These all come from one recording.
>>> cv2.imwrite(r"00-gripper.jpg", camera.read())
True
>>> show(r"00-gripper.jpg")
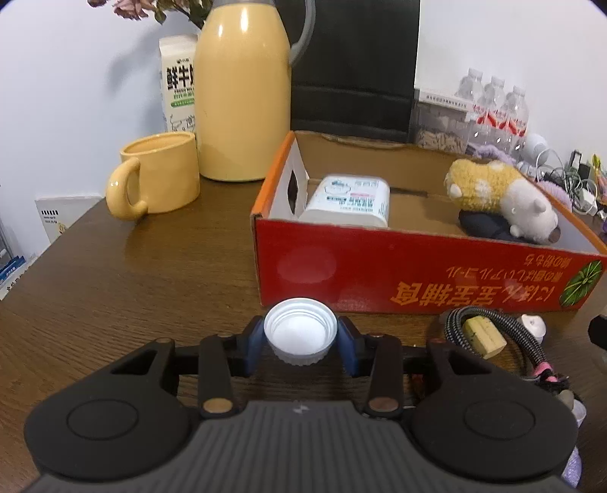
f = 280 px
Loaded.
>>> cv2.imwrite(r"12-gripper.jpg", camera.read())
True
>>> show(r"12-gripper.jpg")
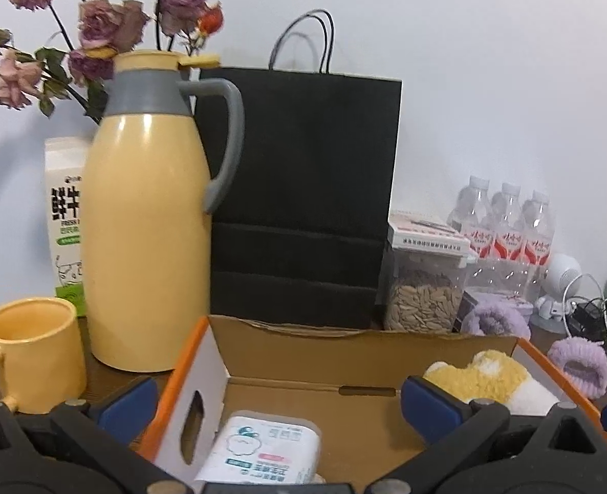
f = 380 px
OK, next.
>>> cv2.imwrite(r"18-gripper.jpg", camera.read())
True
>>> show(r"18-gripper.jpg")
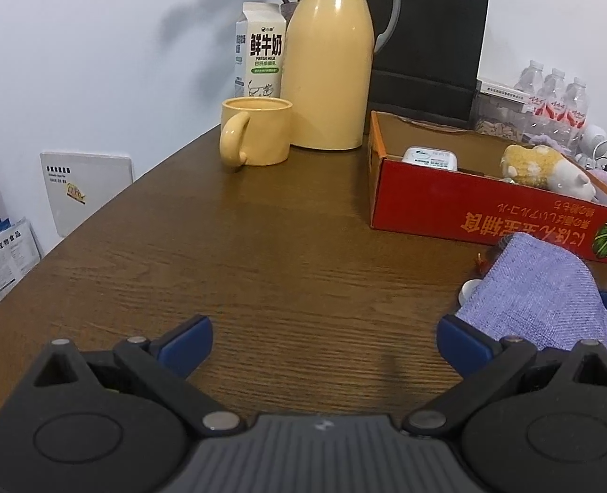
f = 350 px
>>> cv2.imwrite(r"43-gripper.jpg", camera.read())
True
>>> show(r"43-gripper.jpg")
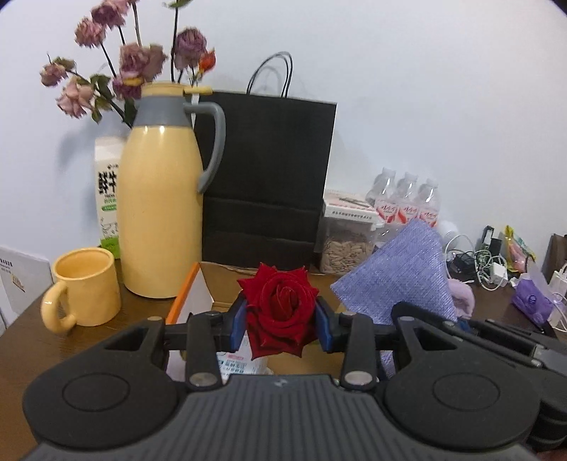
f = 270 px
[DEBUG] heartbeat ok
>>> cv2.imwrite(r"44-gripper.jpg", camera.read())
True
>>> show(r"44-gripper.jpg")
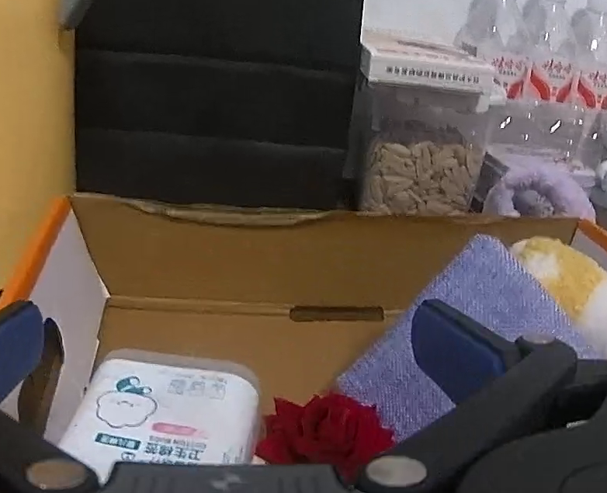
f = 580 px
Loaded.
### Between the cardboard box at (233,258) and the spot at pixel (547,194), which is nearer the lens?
Between the cardboard box at (233,258) and the spot at pixel (547,194), the nearer to the camera turns out to be the cardboard box at (233,258).

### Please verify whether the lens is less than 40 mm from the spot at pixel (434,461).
nope

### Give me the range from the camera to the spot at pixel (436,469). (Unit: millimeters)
Judging by eye, the spot at pixel (436,469) is 68 mm from the camera.

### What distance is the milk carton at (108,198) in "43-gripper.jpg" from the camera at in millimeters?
The milk carton at (108,198) in "43-gripper.jpg" has a depth from the camera of 392 mm.

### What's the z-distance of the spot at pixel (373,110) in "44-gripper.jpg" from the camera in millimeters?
The spot at pixel (373,110) in "44-gripper.jpg" sits 437 mm from the camera.

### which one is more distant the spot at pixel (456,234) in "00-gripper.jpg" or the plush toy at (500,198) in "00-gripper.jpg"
Of the spot at pixel (456,234) in "00-gripper.jpg" and the plush toy at (500,198) in "00-gripper.jpg", the more distant from the viewpoint is the spot at pixel (456,234) in "00-gripper.jpg".

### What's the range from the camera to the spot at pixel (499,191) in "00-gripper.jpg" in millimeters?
The spot at pixel (499,191) in "00-gripper.jpg" has a depth from the camera of 238 mm.

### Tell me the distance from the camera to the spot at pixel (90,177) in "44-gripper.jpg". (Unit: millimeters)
Looking through the camera, the spot at pixel (90,177) in "44-gripper.jpg" is about 440 mm away.

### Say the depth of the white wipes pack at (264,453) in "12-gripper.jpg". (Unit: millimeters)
The camera is separated from the white wipes pack at (264,453) in "12-gripper.jpg" by 191 mm.

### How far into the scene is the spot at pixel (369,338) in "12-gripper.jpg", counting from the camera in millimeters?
The scene depth at the spot at pixel (369,338) in "12-gripper.jpg" is 338 mm.

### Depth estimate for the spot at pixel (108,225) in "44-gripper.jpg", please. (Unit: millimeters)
The photo places the spot at pixel (108,225) in "44-gripper.jpg" at a depth of 300 mm.

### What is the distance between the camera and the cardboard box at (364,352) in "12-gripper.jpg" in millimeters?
The range from the camera to the cardboard box at (364,352) in "12-gripper.jpg" is 342 mm.

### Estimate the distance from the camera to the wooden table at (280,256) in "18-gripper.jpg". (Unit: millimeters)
The estimated depth of the wooden table at (280,256) in "18-gripper.jpg" from the camera is 278 mm.

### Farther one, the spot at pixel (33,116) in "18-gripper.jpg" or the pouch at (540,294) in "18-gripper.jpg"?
For the spot at pixel (33,116) in "18-gripper.jpg" versus the pouch at (540,294) in "18-gripper.jpg", the deeper object is the spot at pixel (33,116) in "18-gripper.jpg".

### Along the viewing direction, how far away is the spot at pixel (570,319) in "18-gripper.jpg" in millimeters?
The scene depth at the spot at pixel (570,319) in "18-gripper.jpg" is 167 mm.

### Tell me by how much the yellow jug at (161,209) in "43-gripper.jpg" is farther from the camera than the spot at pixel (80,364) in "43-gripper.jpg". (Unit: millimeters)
The front-to-back separation from the spot at pixel (80,364) in "43-gripper.jpg" back to the yellow jug at (161,209) in "43-gripper.jpg" is 268 mm.

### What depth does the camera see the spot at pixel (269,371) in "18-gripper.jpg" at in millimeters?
The spot at pixel (269,371) in "18-gripper.jpg" appears at a camera distance of 185 mm.

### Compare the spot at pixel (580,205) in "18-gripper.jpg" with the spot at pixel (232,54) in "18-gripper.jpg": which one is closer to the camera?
Of the spot at pixel (580,205) in "18-gripper.jpg" and the spot at pixel (232,54) in "18-gripper.jpg", the camera is closer to the spot at pixel (580,205) in "18-gripper.jpg".

